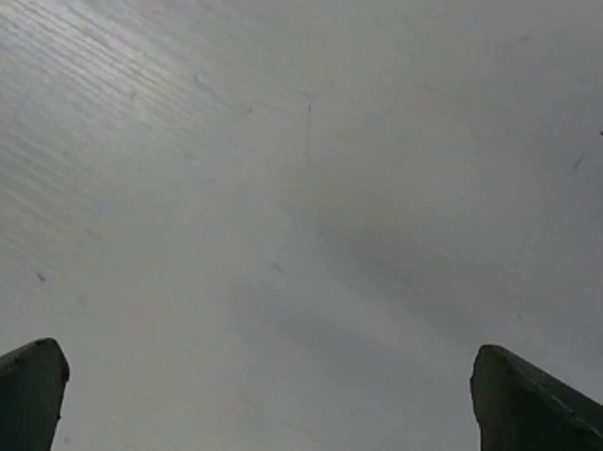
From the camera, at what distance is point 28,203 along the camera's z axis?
0.23 m

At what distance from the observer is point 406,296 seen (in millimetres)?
228

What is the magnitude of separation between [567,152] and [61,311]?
0.17m

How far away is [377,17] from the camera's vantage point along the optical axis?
0.20 m

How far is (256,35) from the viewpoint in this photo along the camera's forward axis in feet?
0.68

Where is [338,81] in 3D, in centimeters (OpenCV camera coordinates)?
(1.1, -4.1, 20.8)

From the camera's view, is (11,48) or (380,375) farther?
(380,375)

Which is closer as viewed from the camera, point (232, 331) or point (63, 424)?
point (232, 331)

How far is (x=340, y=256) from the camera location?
226mm

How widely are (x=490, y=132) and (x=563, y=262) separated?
0.05m

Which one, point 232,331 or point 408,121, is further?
point 232,331

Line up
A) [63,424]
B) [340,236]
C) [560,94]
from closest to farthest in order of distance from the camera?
[560,94] < [340,236] < [63,424]

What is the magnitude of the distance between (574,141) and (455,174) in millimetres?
34

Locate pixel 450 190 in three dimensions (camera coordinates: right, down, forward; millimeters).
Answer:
(44, -10, 214)

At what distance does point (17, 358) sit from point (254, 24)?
118 millimetres

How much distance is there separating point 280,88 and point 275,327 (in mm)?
79

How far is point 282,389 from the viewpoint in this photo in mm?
246

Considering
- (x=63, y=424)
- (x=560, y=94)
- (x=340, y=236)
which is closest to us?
(x=560, y=94)

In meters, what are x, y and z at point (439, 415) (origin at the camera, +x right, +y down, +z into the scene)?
(0.047, 0.065, 0.241)

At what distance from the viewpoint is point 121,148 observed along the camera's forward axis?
0.22m

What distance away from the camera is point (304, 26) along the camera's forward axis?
8.03 inches

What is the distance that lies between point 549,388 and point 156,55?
0.15 metres

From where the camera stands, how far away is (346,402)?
0.24m
